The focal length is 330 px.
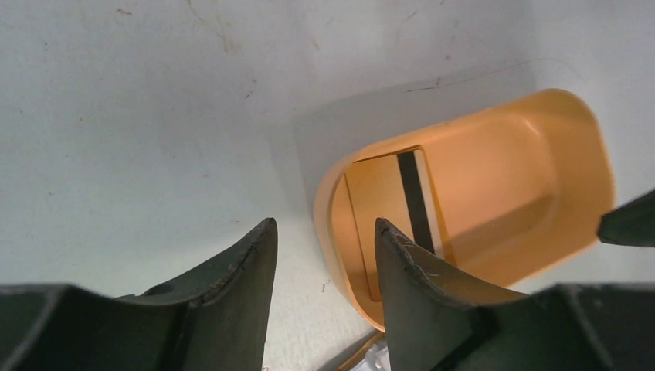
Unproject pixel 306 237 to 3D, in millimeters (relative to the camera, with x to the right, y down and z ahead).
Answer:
(-14, 31, 198)

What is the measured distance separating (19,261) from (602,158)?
33.5 centimetres

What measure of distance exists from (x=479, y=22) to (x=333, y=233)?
7.60 inches

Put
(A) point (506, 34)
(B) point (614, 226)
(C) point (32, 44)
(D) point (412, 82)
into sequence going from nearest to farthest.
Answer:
(B) point (614, 226) < (C) point (32, 44) < (D) point (412, 82) < (A) point (506, 34)

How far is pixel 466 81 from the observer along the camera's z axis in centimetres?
23.5

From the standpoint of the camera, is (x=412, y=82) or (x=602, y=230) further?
(x=412, y=82)

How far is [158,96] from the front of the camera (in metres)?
0.180

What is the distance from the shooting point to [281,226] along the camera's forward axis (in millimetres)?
196

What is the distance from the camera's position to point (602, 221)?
13.6 centimetres

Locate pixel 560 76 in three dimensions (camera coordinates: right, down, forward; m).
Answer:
(0.182, -0.087, 0.259)

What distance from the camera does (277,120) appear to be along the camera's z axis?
0.197 m

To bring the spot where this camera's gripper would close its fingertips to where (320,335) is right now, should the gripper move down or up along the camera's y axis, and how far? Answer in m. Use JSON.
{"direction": "down", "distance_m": 0.072}

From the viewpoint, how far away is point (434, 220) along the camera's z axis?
0.217 m

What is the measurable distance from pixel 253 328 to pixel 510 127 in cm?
22.6

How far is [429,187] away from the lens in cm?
21.9

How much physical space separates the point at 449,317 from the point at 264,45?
188mm

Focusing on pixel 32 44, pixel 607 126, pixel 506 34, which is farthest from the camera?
pixel 607 126

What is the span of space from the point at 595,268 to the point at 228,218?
28.3 centimetres

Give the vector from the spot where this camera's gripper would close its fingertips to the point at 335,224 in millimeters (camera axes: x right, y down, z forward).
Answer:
(6, 5, 52)

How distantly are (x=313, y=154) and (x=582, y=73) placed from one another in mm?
235

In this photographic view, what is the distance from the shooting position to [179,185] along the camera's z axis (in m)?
0.182

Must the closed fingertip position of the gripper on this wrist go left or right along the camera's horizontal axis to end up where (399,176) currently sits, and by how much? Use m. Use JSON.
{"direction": "right", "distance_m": 0.047}

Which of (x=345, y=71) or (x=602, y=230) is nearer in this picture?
(x=602, y=230)

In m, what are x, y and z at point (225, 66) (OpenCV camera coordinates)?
(-0.060, -0.069, 0.190)

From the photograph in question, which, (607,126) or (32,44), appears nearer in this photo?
(32,44)

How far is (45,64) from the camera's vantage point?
0.546 feet

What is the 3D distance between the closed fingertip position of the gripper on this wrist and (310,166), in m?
0.061
